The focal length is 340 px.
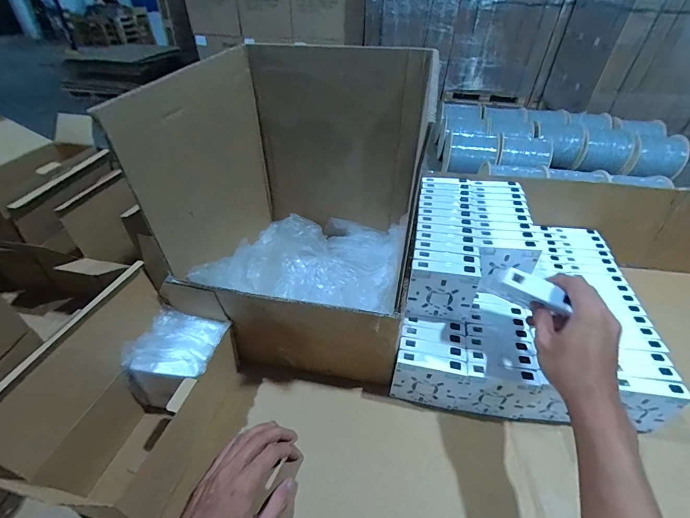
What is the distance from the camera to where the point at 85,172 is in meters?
0.59

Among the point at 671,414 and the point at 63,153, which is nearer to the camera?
the point at 671,414

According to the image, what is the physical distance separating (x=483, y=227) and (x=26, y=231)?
28.70 inches

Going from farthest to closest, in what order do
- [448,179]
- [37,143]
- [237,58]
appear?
[37,143], [448,179], [237,58]

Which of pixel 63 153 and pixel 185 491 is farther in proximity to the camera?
pixel 63 153

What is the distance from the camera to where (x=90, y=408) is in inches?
14.56

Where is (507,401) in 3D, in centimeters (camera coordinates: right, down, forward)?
(21.2, 18.6, 44.0)

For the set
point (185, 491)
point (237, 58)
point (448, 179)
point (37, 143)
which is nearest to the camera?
point (185, 491)

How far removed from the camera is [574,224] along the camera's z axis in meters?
0.66

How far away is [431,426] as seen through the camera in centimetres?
43.8

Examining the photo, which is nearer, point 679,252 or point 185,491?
point 185,491

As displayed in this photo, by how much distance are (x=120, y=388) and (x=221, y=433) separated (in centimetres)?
13.3

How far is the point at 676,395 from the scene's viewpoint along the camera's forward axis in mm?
399

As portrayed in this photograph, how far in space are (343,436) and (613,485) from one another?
0.898 ft

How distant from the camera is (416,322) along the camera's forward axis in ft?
1.57

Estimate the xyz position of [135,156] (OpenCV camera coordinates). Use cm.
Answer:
(-22.1, -10.8, 35.6)

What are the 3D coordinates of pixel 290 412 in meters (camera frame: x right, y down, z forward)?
(-0.073, 0.207, 0.457)

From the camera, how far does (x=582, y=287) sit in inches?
14.17

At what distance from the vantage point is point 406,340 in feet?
1.48

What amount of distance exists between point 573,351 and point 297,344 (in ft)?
1.06

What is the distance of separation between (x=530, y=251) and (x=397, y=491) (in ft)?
1.16

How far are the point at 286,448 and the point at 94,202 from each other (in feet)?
1.67

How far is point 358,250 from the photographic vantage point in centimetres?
62.7
